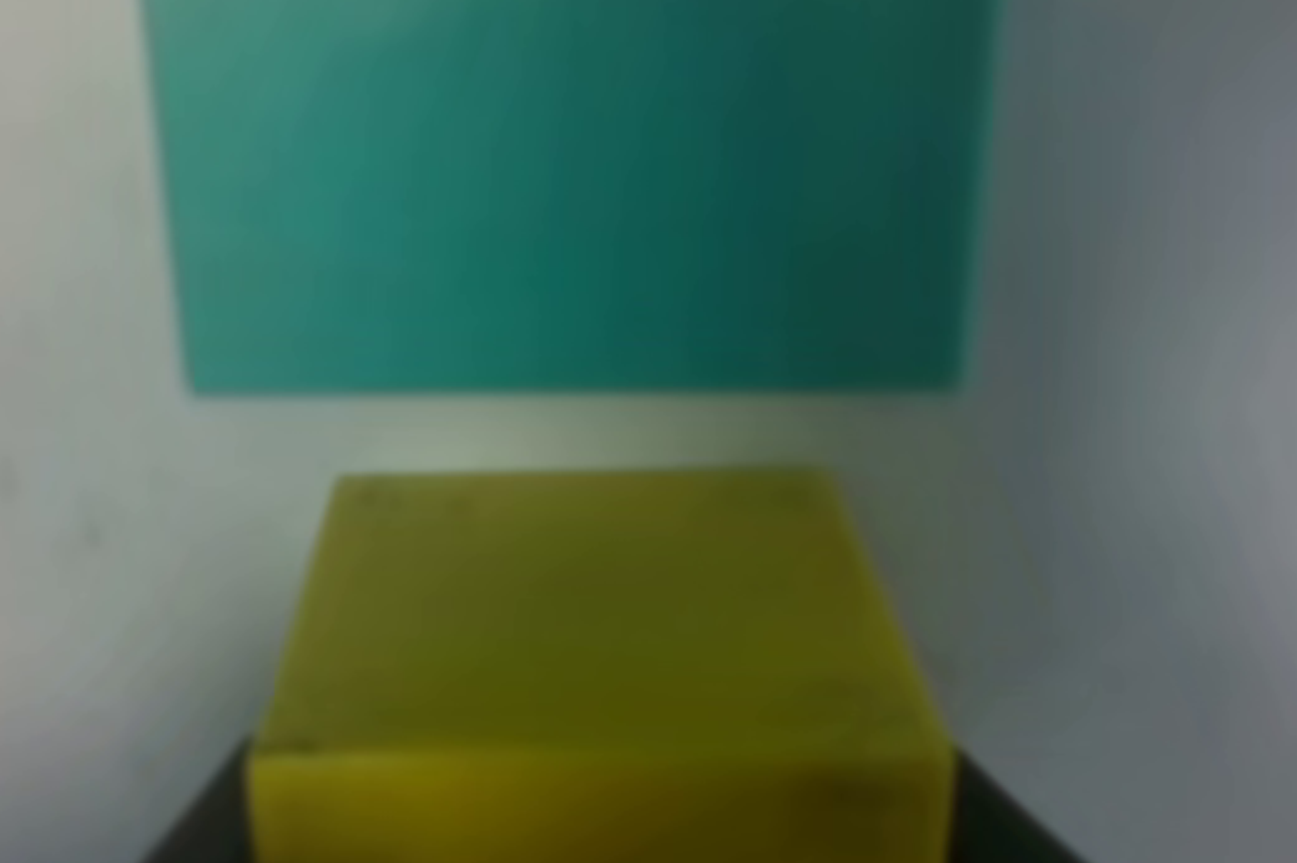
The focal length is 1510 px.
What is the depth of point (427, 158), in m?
0.111
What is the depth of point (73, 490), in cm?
11.9
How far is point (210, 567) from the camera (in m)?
0.121
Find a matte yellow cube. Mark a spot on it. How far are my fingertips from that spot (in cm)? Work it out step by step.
Where the fingertips would meet: at (550, 797), depth ~ 12.0 cm
Matte yellow cube: at (602, 744), depth ~ 9.3 cm
Forward = object depth - fingertip depth = 9.3 - 12.0 = -2.7 cm
Right of the fingertips ~ 0.3 cm
Down from the fingertips ~ -1.0 cm
Distance = sqrt(forward**2 + right**2 + down**2) = sqrt((-2.7)**2 + 0.3**2 + (-1.0)**2) = 2.9 cm
